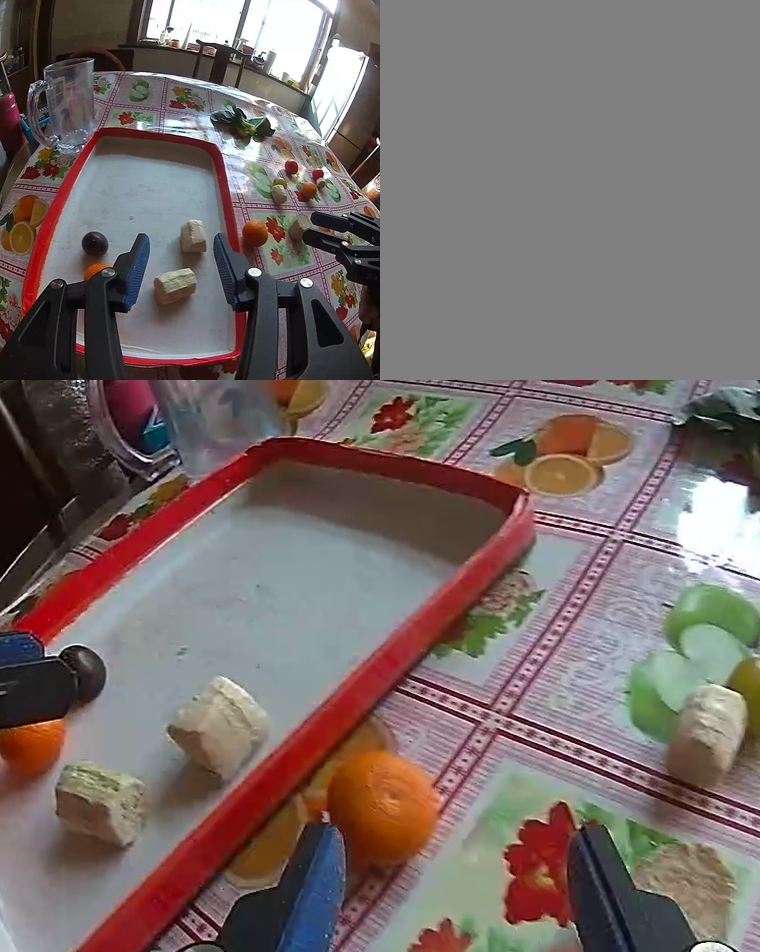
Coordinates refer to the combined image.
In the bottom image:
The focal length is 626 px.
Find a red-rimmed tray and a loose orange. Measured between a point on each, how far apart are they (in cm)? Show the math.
Red-rimmed tray: at (466, 577), depth ≈ 24.7 cm
Loose orange: at (385, 804), depth ≈ 18.1 cm
Offset in the image plane ≈ 8.1 cm
Depth offset = 24.7 - 18.1 = 6.6 cm
Straight-line distance = sqrt(offset in the image plane^2 + depth offset^2) = sqrt(8.1^2 + 6.6^2) = 10.4 cm
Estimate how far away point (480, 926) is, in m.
0.179
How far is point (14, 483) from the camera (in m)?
0.974
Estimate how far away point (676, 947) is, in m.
0.082
